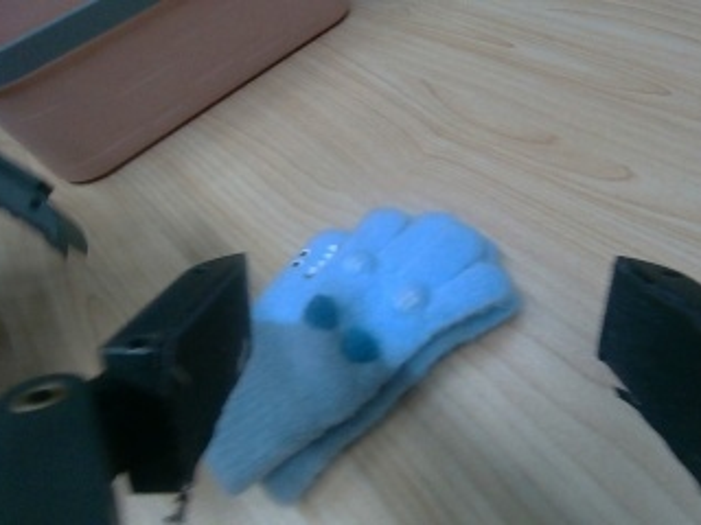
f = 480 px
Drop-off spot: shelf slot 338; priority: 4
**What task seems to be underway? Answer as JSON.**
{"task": "picking up the blue gloves, perhaps to put them in the container"}

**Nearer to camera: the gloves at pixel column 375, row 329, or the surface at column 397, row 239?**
Looks like the gloves at pixel column 375, row 329.

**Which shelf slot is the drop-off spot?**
The drop-off spot is shelf slot 338.

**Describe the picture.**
Blue knitted gloves with small decorations lie on a light wood-grain surface between dark gripper jaws, with a pinkish-brown container behind them.

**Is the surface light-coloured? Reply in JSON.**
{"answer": "yes"}

